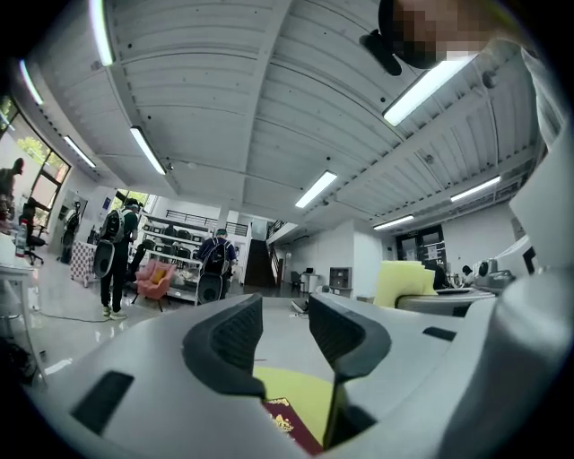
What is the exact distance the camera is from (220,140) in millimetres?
1710

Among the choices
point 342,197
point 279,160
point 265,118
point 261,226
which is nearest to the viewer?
point 265,118

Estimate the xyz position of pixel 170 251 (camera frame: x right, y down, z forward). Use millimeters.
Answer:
(-2513, 499, 2394)

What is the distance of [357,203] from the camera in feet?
10.17

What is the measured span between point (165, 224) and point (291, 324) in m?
3.62

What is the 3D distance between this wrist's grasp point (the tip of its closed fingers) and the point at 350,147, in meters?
2.17

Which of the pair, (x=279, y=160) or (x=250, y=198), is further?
(x=250, y=198)

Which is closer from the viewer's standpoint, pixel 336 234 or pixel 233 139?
pixel 233 139

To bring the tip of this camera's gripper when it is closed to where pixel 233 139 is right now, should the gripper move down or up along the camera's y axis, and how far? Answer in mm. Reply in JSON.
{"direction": "up", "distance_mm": 1371}

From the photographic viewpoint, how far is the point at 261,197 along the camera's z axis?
3.34 meters

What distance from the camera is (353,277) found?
3303 mm

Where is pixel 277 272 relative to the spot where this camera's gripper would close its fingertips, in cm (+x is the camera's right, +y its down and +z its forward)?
(-37.3, 182.6, 542.0)

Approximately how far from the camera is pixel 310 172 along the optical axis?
2294mm

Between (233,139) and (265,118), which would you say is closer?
(265,118)

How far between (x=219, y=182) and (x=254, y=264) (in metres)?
4.33

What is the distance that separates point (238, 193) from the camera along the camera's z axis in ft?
10.08

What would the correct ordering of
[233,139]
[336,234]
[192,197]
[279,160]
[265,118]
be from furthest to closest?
[336,234], [192,197], [279,160], [233,139], [265,118]

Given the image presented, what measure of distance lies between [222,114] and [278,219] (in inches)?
119.32

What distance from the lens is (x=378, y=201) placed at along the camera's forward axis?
282.9cm

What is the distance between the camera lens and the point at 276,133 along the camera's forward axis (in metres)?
1.59

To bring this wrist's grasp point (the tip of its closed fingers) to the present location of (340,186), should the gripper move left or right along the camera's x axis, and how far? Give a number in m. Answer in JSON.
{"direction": "right", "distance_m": 1.086}

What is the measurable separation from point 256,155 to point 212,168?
0.97 meters

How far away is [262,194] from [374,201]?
2.71 metres

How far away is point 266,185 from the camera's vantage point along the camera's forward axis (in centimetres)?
280.5

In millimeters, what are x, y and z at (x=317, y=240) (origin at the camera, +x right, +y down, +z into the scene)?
(1213, 476, 5217)

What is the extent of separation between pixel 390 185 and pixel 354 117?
5.482 ft

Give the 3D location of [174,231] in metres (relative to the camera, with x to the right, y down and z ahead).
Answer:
(-2.543, 0.071, 2.558)
